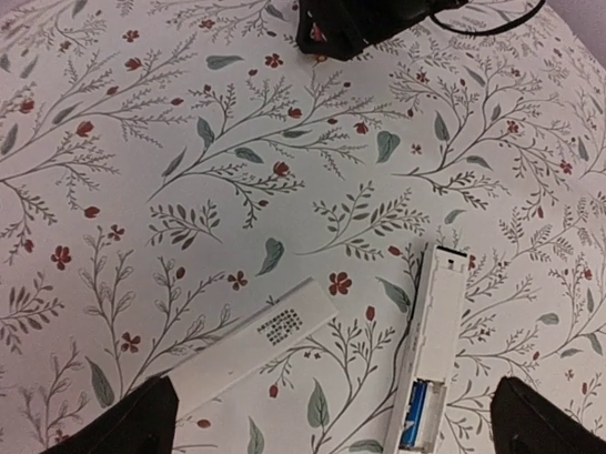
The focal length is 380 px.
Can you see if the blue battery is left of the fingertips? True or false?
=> false
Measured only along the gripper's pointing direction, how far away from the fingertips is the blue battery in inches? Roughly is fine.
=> approx. 3 inches
